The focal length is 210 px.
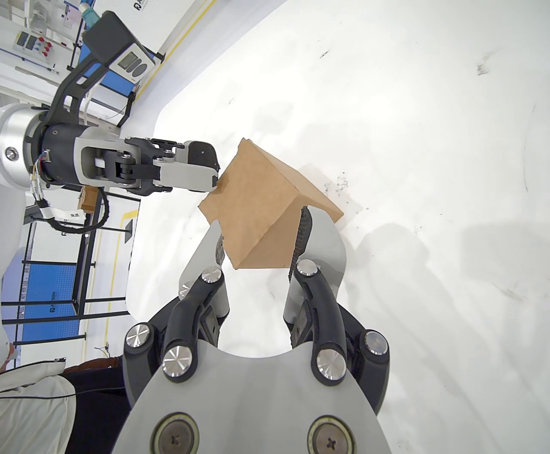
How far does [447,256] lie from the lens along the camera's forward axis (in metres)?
0.145

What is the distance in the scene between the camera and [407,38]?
0.178 m

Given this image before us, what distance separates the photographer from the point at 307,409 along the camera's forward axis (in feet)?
0.158

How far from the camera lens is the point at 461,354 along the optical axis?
129 mm

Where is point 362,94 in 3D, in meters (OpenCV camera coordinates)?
(0.094, -0.128, 0.203)

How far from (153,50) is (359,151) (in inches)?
153.45

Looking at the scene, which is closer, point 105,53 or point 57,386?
point 105,53

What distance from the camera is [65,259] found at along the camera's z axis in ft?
10.498

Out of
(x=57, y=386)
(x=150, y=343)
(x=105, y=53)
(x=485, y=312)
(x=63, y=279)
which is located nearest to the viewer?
(x=150, y=343)

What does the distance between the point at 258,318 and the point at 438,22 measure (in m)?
0.355

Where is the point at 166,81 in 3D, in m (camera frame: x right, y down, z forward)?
(-1.334, -1.806, 2.590)

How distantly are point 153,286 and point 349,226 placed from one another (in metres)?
0.441

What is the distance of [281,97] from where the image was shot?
27.6 centimetres

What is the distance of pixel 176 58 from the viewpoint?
98.79 inches

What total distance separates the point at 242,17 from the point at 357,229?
225.7cm

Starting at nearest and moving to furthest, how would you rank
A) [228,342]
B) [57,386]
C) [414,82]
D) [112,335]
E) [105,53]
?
[105,53] → [414,82] → [228,342] → [57,386] → [112,335]

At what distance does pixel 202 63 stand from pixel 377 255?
2487mm

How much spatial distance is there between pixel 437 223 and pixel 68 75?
0.330 m

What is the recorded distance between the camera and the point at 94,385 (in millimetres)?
713

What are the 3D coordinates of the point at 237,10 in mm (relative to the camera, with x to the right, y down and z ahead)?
(-278, -1858, 1713)

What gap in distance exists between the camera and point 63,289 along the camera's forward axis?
308.1 cm

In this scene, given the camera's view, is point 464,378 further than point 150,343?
Yes

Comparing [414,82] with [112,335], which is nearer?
[414,82]
